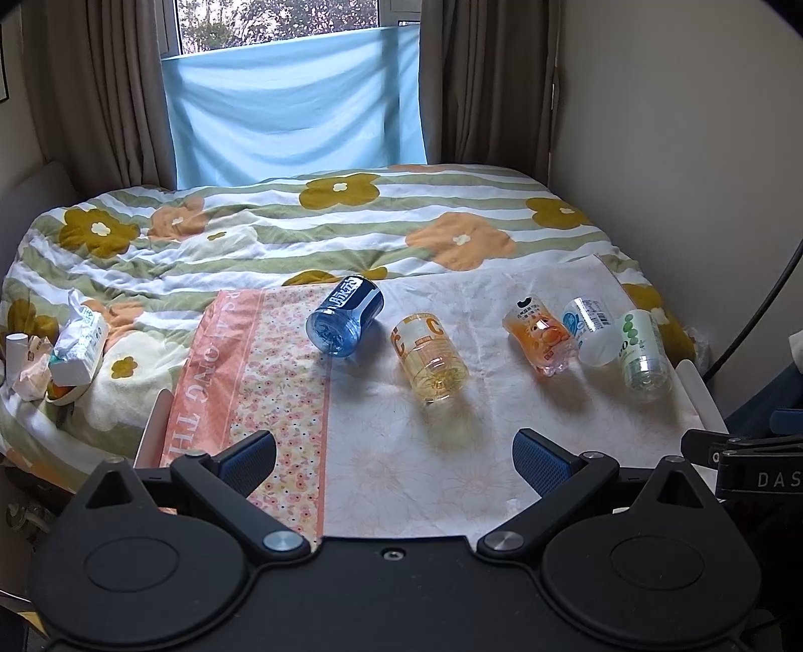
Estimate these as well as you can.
Which one is more distant from the lens: the yellow cup @ (429, 358) or the tissue pack?
=> The tissue pack
What's the range from the camera to the orange cup @ (540, 335)?
=> Approx. 388 millimeters
Identify the one closer to the camera: the white cup @ (591, 331) or the flowered quilt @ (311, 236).
=> The white cup
Before I do anything, I need to know how wide the yellow cup @ (429, 358) is.
=> Approx. 57 millimeters
